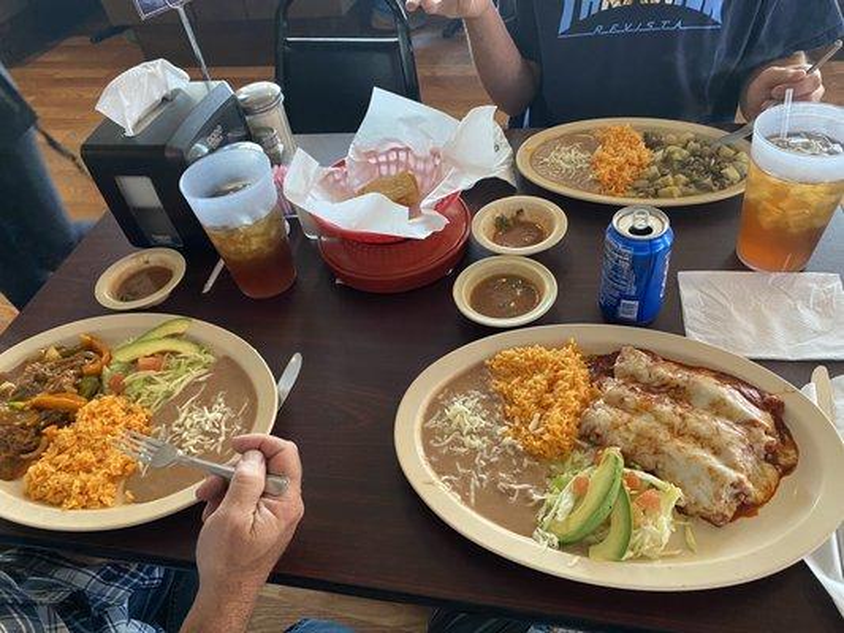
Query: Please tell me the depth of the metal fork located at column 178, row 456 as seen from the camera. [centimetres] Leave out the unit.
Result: 87.5
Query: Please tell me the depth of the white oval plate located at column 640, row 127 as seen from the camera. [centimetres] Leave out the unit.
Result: 120.6
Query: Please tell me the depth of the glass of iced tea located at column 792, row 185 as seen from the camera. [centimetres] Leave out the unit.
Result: 94.9
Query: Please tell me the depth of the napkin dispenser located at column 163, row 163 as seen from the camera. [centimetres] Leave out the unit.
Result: 104.5
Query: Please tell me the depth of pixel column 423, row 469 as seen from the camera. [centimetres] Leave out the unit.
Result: 87.3
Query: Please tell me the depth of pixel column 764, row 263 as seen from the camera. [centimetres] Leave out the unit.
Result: 101.1
